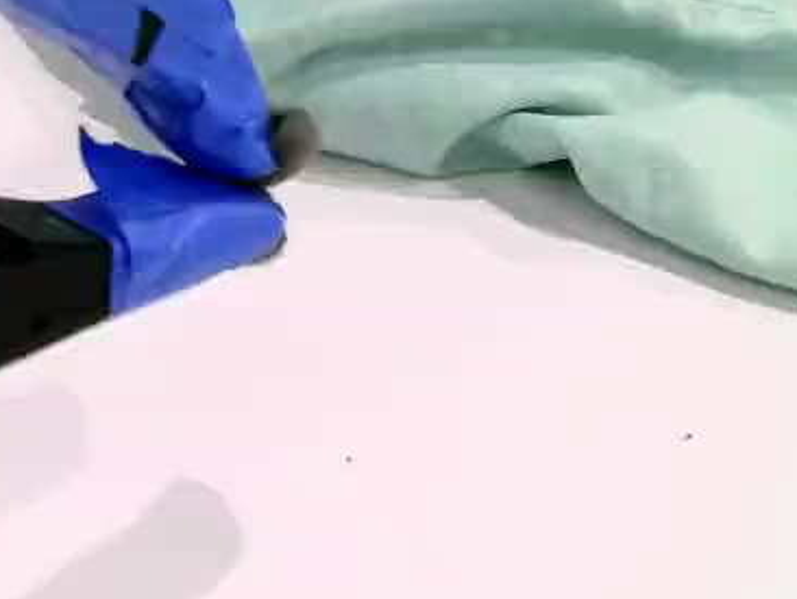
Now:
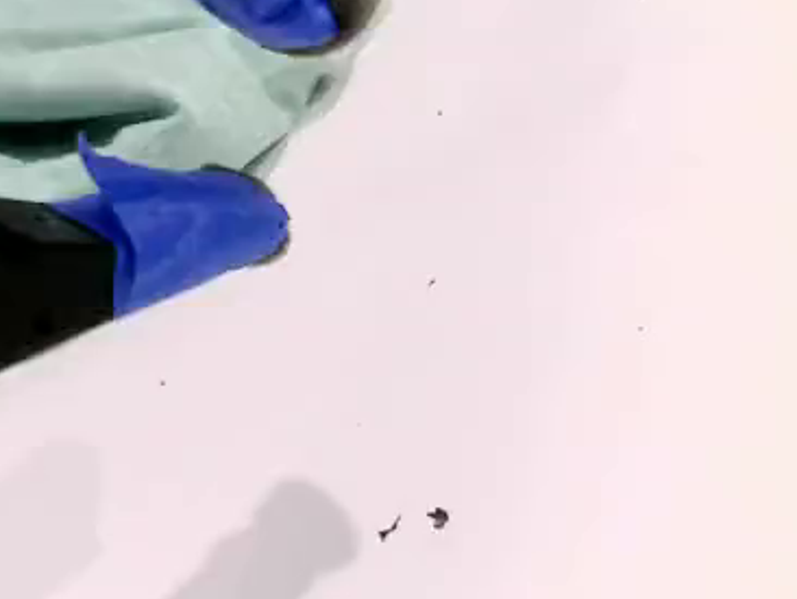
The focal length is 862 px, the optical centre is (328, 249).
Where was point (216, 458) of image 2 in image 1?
[406, 571]
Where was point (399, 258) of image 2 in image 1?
[669, 383]
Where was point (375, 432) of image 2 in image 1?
out of view
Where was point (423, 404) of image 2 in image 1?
[659, 595]
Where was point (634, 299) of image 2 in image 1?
out of view
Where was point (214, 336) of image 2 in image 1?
[436, 412]
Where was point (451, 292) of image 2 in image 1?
[724, 454]
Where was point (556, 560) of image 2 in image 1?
out of view
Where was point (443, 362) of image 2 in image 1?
[694, 546]
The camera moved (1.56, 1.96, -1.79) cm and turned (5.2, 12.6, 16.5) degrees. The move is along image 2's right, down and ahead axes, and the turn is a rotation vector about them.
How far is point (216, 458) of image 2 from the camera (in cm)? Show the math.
Same point in image 1: (406, 571)
Lens distortion: small
Corrected for the turn = (406, 571) rotated by (-5.2, -12.6, -16.5) degrees = (320, 650)
Shift in y = 650 - 458 = 192 px
Pixels from centre = 650 - 249 = 401 px
Depth = (focal length * move down - pixels from centre * move ahead) / shift = (862 * 1.96 - 401 * (-1.79)) / 192 = (1689.52 - (-717.79)) / 192 = 2407.31 / 192 = 12.5 cm
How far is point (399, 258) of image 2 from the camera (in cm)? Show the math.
Same point in image 1: (669, 383)
Lens distortion: small
Corrected for the turn = (669, 383) rotated by (-5.2, -12.6, -16.5) degrees = (503, 381)
Shift in y = 381 - 258 = 123 px
Pixels from centre = 381 - 249 = 132 px
Depth = (focal length * move down - pixels from centre * move ahead) / shift = (862 * 1.96 - 132 * (-1.79)) / 123 = (1689.52 - (-236.28)) / 123 = 1925.8 / 123 = 15.7 cm
